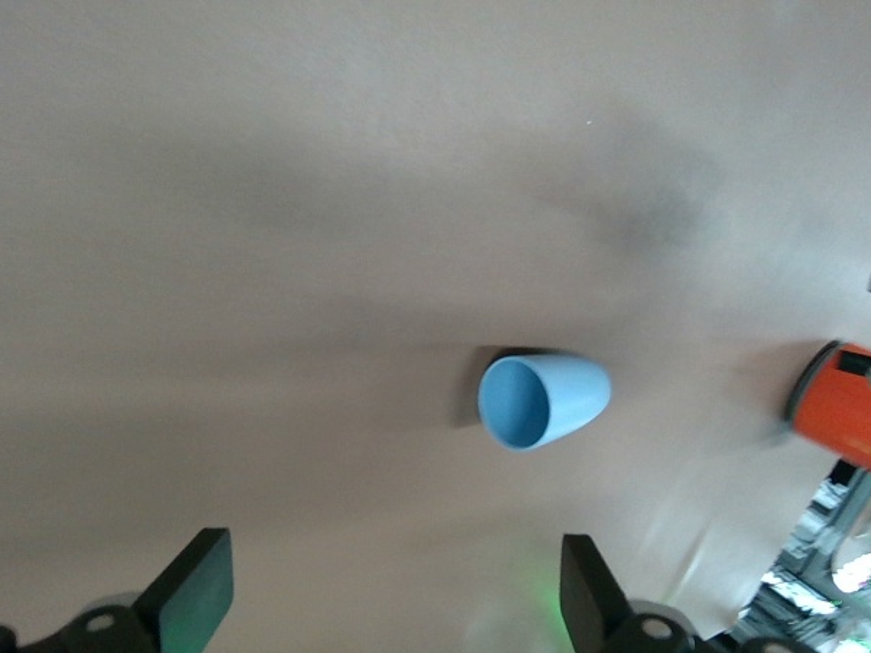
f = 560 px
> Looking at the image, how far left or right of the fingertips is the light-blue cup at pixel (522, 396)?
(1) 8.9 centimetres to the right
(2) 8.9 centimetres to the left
(1) 8.9 centimetres to the right
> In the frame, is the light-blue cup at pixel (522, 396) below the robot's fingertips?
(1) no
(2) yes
(1) no
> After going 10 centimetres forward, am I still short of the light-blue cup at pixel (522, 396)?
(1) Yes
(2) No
(1) Yes
